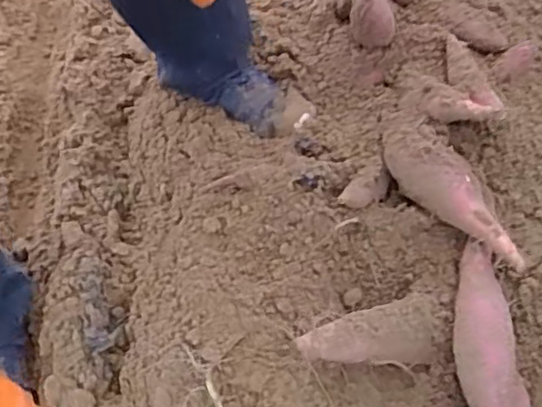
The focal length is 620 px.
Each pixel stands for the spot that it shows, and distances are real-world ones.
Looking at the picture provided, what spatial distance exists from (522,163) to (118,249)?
1.648 feet

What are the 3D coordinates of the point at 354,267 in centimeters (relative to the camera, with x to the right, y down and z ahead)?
(9.7, 7.5, 71.3)

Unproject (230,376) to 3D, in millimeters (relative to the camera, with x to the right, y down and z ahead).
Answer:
(-42, 180, 642)

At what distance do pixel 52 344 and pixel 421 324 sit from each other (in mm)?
417

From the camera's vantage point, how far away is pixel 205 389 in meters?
0.631

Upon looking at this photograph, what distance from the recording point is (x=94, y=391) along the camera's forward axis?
702mm

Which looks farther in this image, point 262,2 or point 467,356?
point 262,2

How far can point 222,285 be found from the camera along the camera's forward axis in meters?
0.689

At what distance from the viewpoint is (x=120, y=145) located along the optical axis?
0.898 meters

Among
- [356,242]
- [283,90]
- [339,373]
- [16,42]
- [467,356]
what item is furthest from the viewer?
[16,42]

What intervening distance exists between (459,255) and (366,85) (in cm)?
27.3

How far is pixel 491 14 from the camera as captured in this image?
82.5 centimetres

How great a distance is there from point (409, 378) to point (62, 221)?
1.559ft

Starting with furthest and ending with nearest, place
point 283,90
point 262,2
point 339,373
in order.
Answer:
point 262,2, point 283,90, point 339,373

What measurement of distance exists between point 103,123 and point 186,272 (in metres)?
0.304

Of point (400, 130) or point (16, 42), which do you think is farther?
point (16, 42)

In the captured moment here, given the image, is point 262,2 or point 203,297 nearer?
point 203,297

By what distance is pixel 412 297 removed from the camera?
63.7 centimetres

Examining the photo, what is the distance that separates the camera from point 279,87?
851 mm

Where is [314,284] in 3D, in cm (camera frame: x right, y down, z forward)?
(4.9, 9.1, 69.2)

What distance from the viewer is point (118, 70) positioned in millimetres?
969

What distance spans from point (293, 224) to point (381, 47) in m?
0.268

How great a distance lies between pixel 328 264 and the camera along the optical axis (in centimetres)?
70.6
